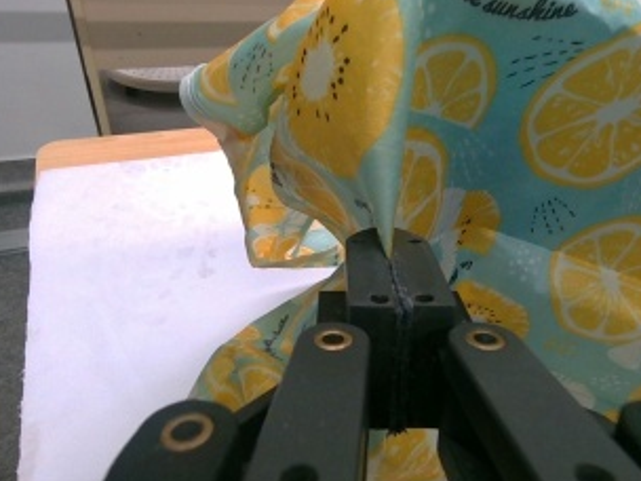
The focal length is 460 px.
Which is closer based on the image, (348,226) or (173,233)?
(348,226)

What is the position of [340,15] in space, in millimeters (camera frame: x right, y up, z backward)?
(5, 50, -102)

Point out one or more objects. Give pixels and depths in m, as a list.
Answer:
- cloth (561,146): 0.137 m
- white table (129,294): 0.334 m

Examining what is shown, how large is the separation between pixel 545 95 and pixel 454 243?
5.6cm

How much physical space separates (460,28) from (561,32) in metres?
0.027

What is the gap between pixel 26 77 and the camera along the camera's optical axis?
1.260m

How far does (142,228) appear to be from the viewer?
390mm

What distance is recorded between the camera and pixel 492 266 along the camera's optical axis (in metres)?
0.161

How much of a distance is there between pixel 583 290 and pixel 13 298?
1231 mm

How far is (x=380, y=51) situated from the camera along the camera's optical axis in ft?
0.308

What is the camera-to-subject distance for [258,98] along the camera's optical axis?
0.156 metres

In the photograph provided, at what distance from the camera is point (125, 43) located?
1336mm

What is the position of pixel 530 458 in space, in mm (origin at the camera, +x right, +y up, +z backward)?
(23, -24, -49)

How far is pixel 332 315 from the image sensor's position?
0.088 metres

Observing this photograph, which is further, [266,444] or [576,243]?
[576,243]

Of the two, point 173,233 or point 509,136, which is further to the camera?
point 173,233

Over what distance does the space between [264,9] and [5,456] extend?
1.315 meters

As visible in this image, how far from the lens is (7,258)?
1176mm
